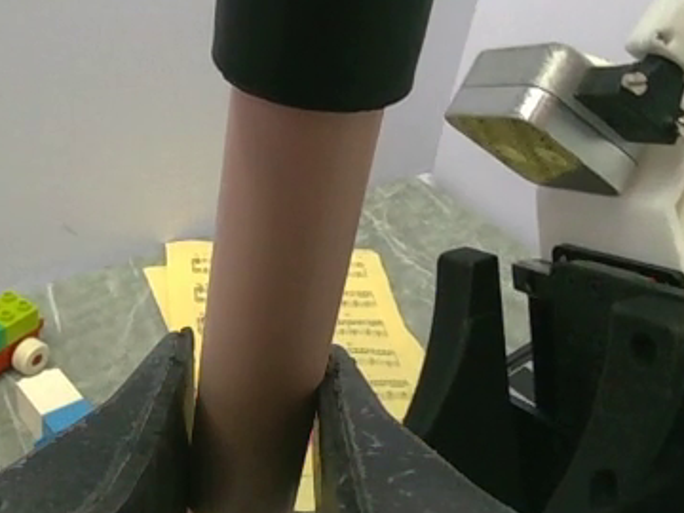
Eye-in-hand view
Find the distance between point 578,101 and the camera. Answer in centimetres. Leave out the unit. 20.5
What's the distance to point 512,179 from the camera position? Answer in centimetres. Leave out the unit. 95.0
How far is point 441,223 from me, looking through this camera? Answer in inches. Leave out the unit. 36.4
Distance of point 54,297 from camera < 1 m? yes
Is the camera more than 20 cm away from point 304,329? no
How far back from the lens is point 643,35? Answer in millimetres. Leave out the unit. 208
